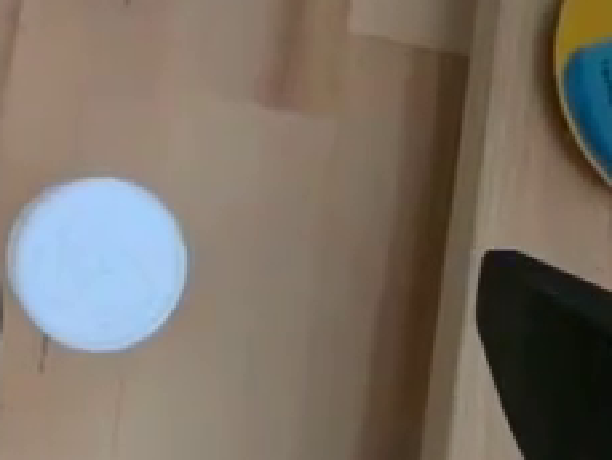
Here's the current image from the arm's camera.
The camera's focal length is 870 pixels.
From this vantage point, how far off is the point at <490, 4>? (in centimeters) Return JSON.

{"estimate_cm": 22.5}

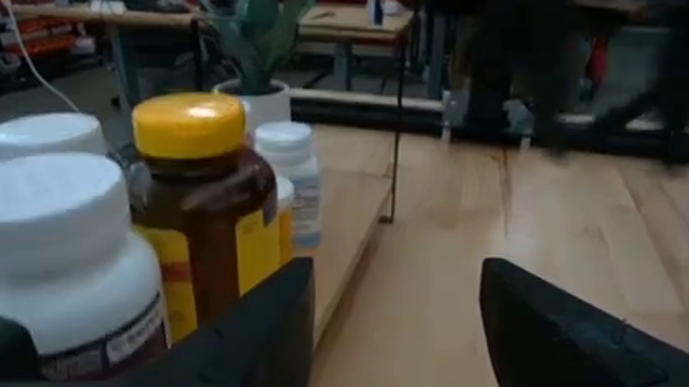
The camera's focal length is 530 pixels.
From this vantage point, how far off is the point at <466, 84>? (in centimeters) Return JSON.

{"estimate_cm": 80.5}

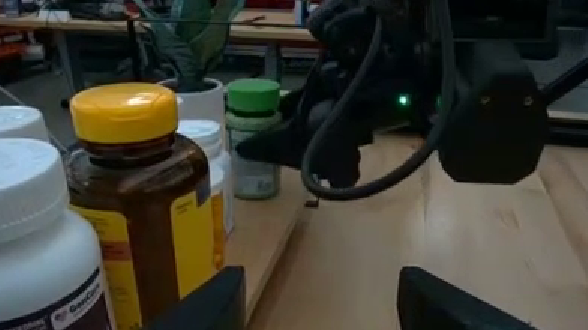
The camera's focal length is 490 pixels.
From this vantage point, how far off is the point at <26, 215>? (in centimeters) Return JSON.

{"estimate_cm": 15.1}

